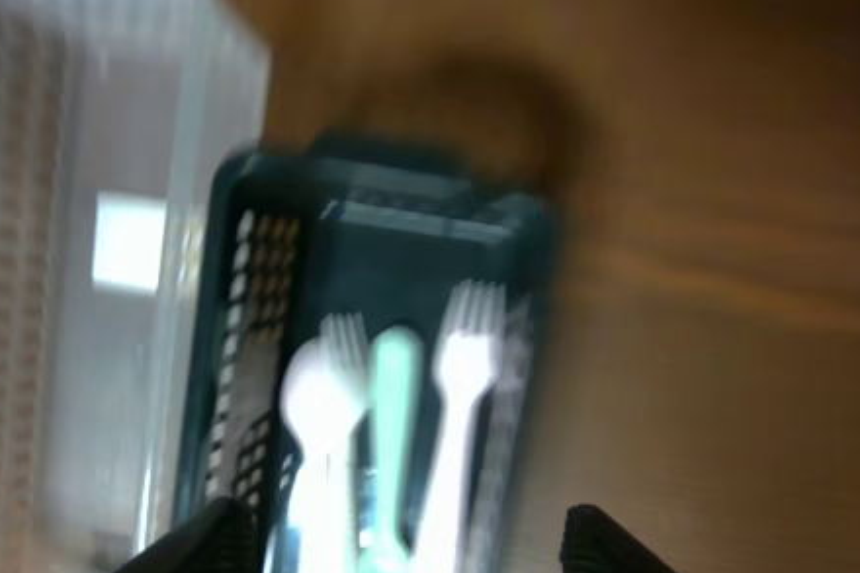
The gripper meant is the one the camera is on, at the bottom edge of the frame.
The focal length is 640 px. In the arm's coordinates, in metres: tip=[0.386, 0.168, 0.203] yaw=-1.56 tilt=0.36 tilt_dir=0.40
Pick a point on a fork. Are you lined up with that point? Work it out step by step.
Fork: at (468, 349)
Spot straight below the gripper: (468, 352)
Offset right in the picture ≈ 0.000 m
Offset up in the picture ≈ 0.002 m
Picture right, in the arm's axes = (cos(yaw), sin(yaw)) = (cos(-1.56), sin(-1.56)) = (0.011, -1.000)
Picture up, in the arm's axes = (-sin(yaw), cos(yaw)) = (1.000, 0.011)
Move = offset right × picture right + offset up × picture up = 0.000 × (0.011, -1.000) + 0.002 × (1.000, 0.011) = (0.002, 0.000) m
New position = tip + move = (0.386, 0.168) + (0.002, 0.000) = (0.388, 0.168) m
Length of the move = √(0.002² + 0.000²) = 0.002 m
Lined up (within 0.02 m)? 0.002 < 0.02, so yes
